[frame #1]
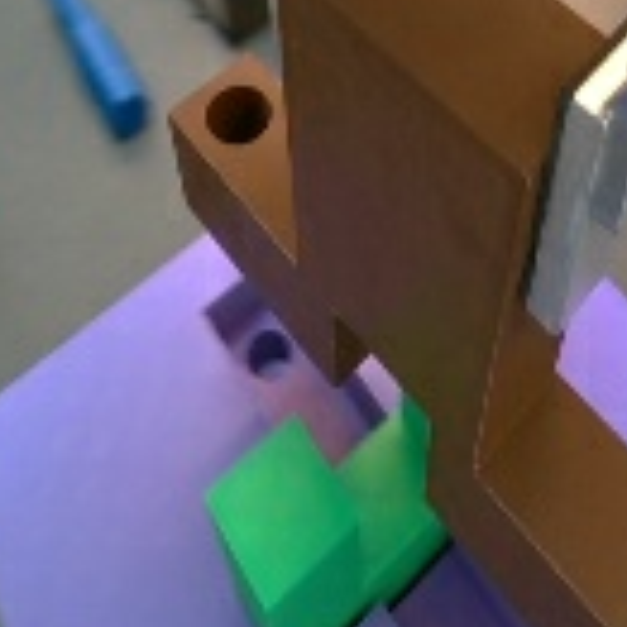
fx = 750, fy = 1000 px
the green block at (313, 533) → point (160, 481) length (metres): 0.087
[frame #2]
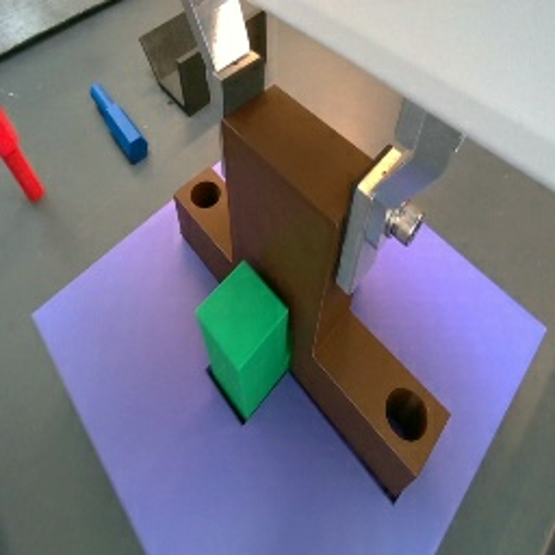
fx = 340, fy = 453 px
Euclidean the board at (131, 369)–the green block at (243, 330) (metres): 0.089
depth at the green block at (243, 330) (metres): 0.147
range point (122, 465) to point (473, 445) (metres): 0.186
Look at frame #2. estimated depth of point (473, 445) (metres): 0.180
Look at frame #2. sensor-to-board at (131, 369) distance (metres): 0.198
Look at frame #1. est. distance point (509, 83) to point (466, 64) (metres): 0.008
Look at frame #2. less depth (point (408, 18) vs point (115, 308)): point (408, 18)
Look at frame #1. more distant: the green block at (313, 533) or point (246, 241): point (246, 241)
